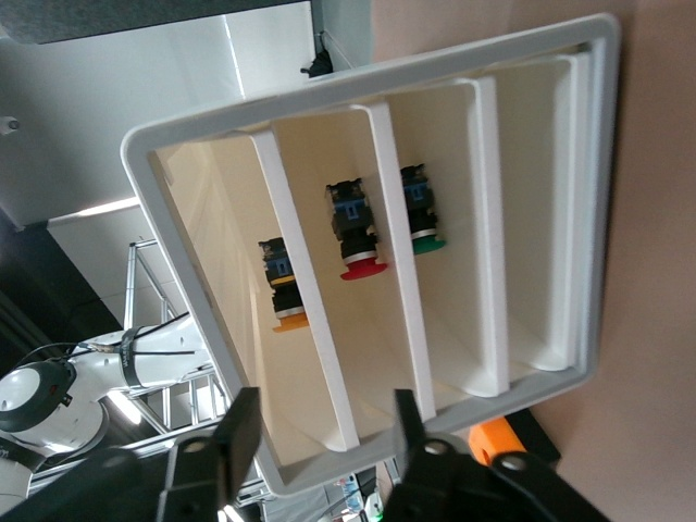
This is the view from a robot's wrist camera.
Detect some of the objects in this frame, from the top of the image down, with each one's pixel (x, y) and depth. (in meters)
orange black plastic object: [352, 215], 0.343 m
orange black plastic object: [287, 301], 0.347 m
orange black plastic object: [520, 431], 0.479 m

